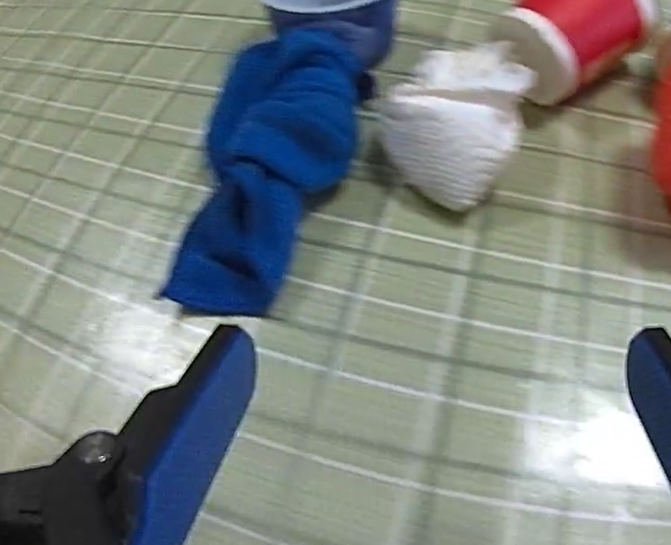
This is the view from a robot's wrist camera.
Prompt: So is the point at <568, 214> further from the camera than 0.3 meters, would you say?
Options: No | Yes
Response: No

Prompt: Guess how far the point at <404, 276> is from the lens.
Options: 0.221 meters | 0.132 meters
Response: 0.221 meters

Prompt: Verify: the point at <216, 84> has smaller depth from the camera than the point at <265, 488>.
Options: Yes | No
Response: No

